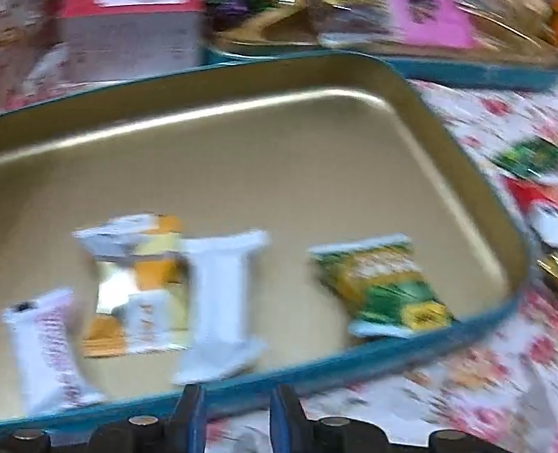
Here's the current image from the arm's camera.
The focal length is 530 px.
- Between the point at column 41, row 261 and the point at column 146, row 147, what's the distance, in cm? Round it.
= 10
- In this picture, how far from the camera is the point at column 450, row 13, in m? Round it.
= 0.38
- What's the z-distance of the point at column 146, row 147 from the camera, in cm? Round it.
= 32
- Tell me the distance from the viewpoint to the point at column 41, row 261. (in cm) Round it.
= 26
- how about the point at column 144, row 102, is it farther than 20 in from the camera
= nope
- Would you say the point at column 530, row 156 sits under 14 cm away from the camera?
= nope
